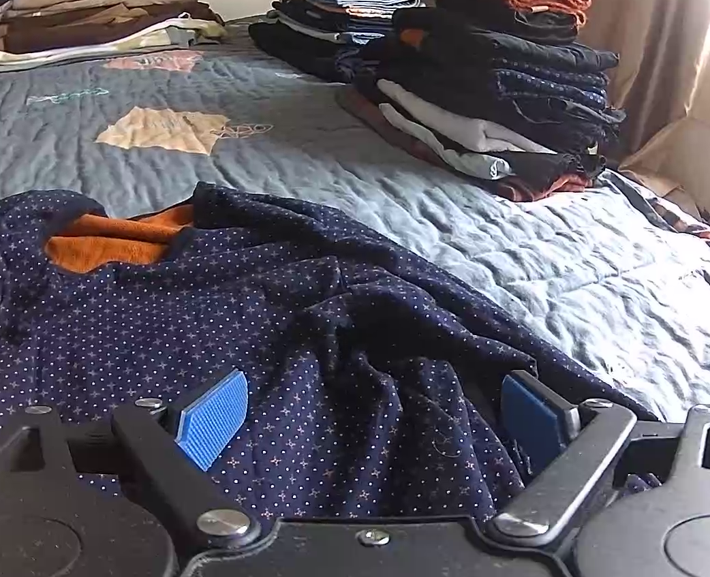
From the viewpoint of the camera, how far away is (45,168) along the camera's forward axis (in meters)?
0.54

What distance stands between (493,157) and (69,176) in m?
0.54

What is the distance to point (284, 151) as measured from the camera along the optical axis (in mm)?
662

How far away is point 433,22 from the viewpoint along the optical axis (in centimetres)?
68.7

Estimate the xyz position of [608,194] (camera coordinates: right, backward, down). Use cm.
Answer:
(38.3, -69.2, -13.8)

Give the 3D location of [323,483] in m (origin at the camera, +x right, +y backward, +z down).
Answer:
(-0.018, -0.262, 0.106)

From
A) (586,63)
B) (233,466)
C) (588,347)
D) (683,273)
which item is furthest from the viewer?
(586,63)

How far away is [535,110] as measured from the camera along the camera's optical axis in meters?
0.60

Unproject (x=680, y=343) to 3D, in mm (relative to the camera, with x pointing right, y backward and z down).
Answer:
(305, -407, 57)

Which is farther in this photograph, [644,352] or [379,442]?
[644,352]

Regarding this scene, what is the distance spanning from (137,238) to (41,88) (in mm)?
692

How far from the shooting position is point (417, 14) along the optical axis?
28.64 inches

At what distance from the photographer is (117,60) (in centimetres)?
103.1

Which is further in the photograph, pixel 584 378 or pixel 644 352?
pixel 644 352

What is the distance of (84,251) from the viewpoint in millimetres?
393

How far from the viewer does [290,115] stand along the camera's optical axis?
31.20 inches

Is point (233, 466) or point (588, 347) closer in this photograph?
point (233, 466)

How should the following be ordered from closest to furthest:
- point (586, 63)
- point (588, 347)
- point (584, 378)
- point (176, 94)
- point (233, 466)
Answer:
point (233, 466)
point (584, 378)
point (588, 347)
point (586, 63)
point (176, 94)

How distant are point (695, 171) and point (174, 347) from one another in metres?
1.36

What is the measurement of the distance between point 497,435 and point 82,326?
0.29m

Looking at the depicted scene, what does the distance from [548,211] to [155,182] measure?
48.1cm

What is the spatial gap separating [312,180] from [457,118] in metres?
0.22

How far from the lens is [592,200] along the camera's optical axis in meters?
0.66
